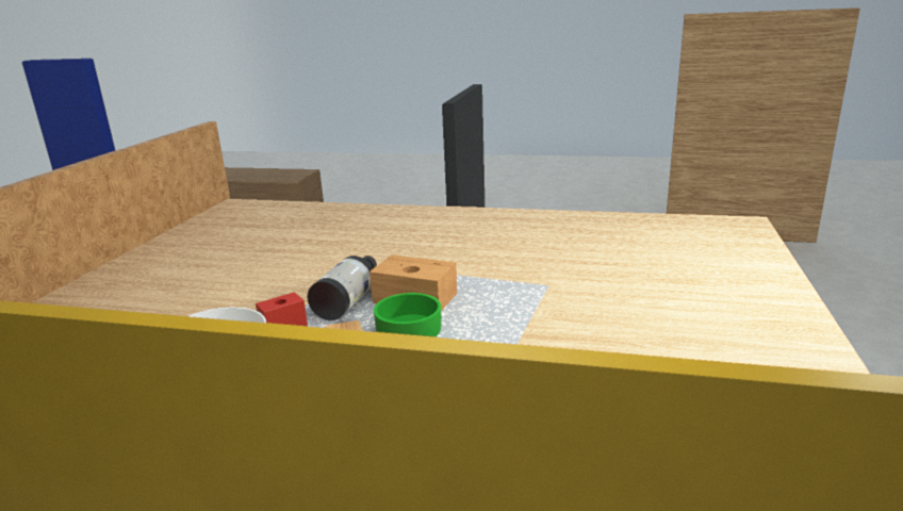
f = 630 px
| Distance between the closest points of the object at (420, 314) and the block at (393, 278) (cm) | 1.3 cm |
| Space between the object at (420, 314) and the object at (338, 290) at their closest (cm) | 5.0 cm |
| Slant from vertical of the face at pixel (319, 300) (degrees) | 0 degrees |
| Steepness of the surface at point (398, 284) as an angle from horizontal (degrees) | 90 degrees |
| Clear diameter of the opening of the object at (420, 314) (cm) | 9.1 cm |
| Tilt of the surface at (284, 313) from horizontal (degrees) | 90 degrees |
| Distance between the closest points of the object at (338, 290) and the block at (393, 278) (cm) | 0.8 cm |
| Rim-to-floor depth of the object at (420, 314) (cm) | 3.5 cm |
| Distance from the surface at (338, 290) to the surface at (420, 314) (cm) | 13.2 cm |
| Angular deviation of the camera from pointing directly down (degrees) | 68 degrees |
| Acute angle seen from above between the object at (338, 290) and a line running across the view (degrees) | 72 degrees |
